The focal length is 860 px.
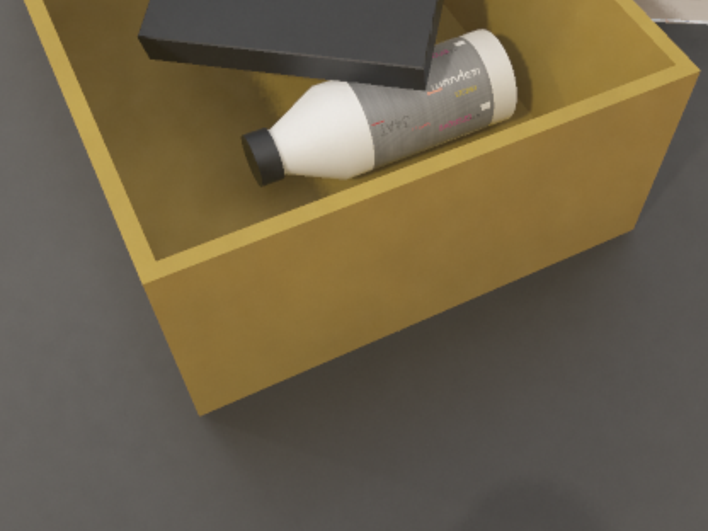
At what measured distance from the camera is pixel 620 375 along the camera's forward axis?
0.431 m

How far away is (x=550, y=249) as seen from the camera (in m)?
0.454

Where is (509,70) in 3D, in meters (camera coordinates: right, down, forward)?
(0.088, -0.110, 0.483)

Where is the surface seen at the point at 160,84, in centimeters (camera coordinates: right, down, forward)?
(-12.0, -11.3, 54.9)

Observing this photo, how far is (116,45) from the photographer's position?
0.569 m

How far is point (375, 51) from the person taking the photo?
0.452 metres

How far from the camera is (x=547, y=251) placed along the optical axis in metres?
0.454

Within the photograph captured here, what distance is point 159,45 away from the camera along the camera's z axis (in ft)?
1.566

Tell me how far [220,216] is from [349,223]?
15.4cm

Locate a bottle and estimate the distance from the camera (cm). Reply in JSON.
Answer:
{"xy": [387, 116], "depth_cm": 46.6}

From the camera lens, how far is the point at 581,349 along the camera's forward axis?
440 mm

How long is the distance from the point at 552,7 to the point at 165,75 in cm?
24.3

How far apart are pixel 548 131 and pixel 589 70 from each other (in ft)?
0.344

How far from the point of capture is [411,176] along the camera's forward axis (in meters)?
0.352
